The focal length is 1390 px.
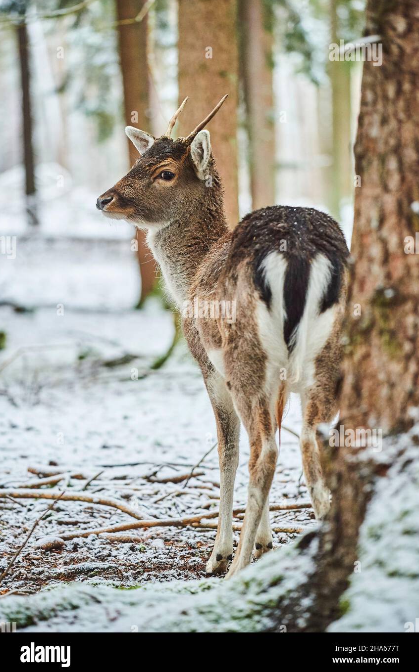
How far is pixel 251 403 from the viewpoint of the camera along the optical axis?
691cm

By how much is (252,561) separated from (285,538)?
1.75ft

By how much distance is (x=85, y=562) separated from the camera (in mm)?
8503

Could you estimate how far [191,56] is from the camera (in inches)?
625

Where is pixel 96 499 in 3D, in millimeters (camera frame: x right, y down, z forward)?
(-794, 1146, 9776)

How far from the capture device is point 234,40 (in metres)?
16.2

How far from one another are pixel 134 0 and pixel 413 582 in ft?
69.4

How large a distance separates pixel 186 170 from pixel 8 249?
110 feet

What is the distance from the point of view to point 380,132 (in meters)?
5.33

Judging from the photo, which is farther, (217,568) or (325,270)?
(217,568)

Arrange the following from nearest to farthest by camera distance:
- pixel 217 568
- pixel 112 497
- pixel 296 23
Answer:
pixel 217 568 → pixel 112 497 → pixel 296 23

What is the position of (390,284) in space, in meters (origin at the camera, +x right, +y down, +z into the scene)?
(0.69, -0.20, 5.34)

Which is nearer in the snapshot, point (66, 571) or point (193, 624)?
point (193, 624)

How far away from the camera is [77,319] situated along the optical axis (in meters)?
28.0

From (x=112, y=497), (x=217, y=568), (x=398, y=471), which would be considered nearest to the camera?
(x=398, y=471)

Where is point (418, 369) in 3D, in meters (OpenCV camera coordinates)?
(0.79, 0.13, 5.27)

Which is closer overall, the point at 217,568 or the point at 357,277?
the point at 357,277

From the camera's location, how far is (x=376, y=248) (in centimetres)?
540

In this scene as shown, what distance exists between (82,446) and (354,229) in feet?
25.8

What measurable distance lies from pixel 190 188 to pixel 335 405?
3.42 metres

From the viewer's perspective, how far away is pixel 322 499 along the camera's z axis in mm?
6662

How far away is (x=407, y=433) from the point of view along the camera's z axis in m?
5.27

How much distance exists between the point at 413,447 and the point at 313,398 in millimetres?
1445
